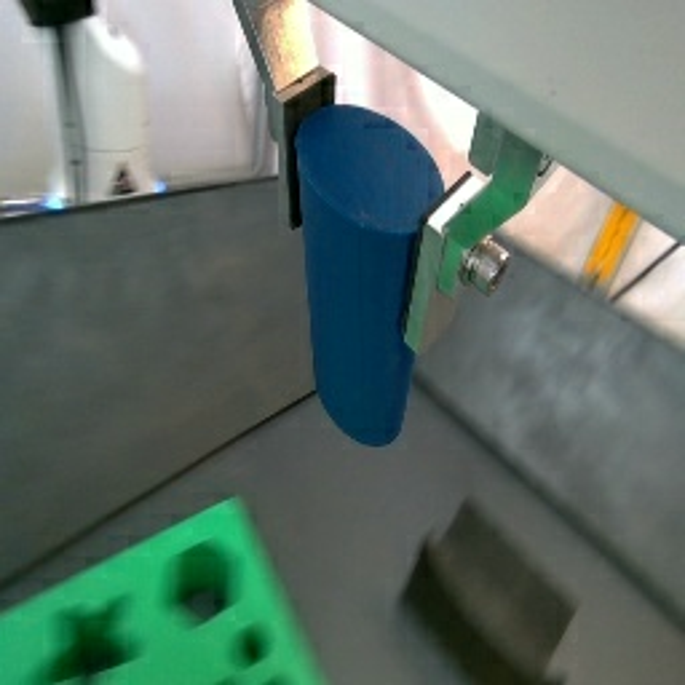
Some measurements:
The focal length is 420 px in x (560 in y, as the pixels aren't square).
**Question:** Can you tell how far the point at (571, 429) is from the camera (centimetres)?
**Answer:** ~51.1 cm

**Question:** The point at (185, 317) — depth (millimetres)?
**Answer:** ~439 mm

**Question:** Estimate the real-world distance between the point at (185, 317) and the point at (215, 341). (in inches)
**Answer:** ~1.5 in

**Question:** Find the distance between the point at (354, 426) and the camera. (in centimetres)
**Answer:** ~17.2 cm

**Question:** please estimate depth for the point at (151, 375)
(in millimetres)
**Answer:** ~411 mm

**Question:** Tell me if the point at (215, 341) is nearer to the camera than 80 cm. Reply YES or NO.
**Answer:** YES

